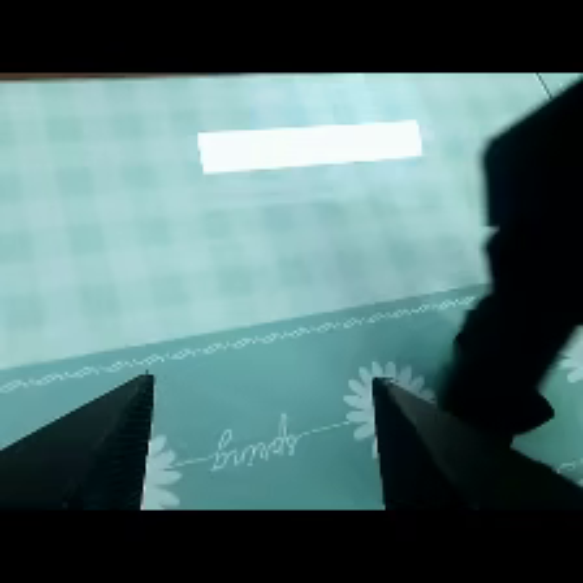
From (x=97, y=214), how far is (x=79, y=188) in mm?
40

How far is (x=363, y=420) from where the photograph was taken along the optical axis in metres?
0.69

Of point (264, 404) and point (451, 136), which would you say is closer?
point (264, 404)

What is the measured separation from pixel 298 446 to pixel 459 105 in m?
0.60

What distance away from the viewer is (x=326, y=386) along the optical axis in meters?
0.70

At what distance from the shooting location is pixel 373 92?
0.92 m

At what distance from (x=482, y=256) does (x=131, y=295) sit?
46.4 centimetres

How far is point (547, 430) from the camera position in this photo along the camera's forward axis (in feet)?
2.45

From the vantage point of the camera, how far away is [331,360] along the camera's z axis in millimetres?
716

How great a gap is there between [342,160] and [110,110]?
308 mm

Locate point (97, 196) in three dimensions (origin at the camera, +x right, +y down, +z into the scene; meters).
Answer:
(-0.202, -0.122, 0.727)

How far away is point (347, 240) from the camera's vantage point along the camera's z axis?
0.79 m

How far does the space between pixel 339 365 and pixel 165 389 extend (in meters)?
0.20

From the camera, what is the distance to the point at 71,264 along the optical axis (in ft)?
2.24

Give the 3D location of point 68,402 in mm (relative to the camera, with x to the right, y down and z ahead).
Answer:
(-201, 100, 621)

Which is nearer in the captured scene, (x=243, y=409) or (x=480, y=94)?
(x=243, y=409)

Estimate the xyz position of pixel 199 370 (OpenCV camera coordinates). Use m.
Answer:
(-0.078, 0.074, 0.670)

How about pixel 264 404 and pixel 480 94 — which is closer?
pixel 264 404

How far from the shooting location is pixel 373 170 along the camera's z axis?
2.800ft

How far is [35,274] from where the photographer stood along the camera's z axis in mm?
668

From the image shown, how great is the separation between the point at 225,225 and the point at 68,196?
0.599 ft
